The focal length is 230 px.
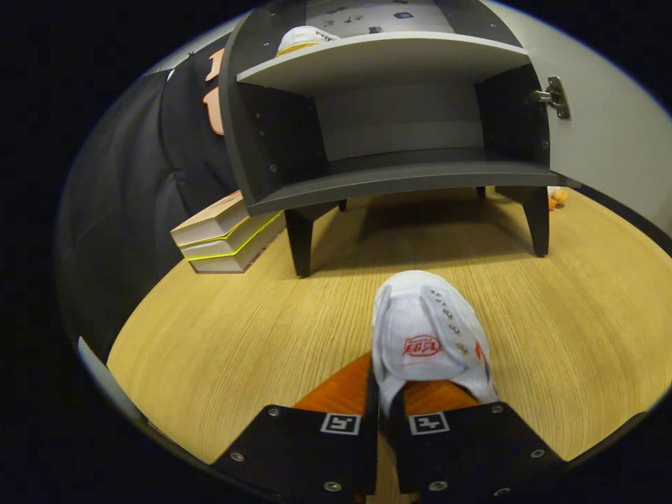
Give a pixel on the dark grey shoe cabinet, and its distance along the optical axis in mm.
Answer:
(388, 178), 181 mm

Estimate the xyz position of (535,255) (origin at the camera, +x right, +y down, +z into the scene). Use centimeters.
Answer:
(24.2, 0.1, 20.4)

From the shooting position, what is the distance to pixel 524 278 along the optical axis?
181mm

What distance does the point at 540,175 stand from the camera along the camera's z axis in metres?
0.136

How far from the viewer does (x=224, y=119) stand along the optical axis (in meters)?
0.179

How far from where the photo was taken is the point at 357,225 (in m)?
0.394

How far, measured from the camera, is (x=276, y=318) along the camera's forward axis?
0.236 m

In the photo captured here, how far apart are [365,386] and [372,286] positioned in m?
0.152

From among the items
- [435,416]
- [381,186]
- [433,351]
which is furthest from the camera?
[381,186]

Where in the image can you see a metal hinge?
(554, 96)

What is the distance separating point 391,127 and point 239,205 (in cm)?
31.0

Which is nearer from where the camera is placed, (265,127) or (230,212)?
(265,127)

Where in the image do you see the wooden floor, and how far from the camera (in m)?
(207, 336), 0.235 m

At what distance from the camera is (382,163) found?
0.269 metres

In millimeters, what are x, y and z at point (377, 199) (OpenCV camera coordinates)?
(90, -134, 495)

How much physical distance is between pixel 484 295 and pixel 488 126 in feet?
1.162

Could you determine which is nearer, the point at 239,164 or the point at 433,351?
the point at 433,351

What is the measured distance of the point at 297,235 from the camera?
271mm

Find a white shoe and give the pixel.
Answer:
(427, 336)

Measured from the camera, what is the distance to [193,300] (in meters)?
0.318

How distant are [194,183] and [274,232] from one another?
57.0 cm
